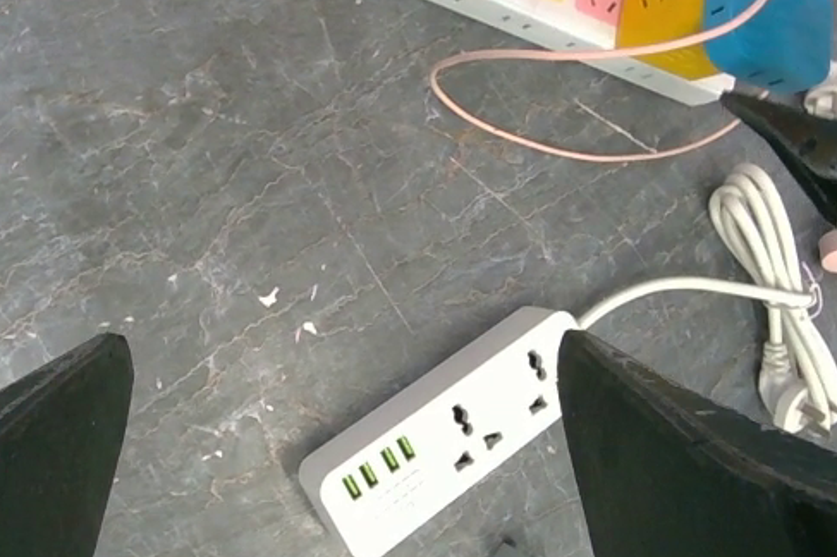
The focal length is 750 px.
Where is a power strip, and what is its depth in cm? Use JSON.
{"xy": [437, 437], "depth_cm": 35.3}
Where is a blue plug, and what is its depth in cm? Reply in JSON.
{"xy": [770, 54], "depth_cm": 32.9}
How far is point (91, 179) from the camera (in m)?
0.326
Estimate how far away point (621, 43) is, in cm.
39.3
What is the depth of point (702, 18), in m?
0.340
